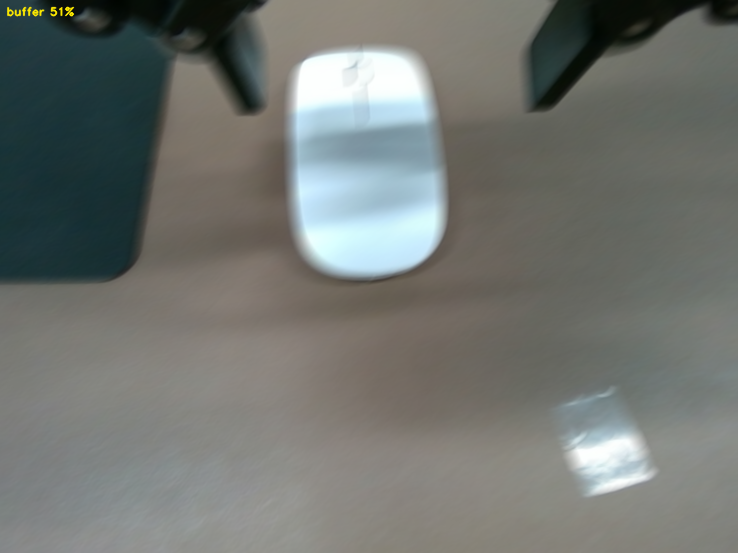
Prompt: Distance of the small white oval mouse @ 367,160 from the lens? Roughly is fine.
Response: 7 inches from the camera.

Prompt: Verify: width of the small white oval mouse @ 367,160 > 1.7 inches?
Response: Yes.

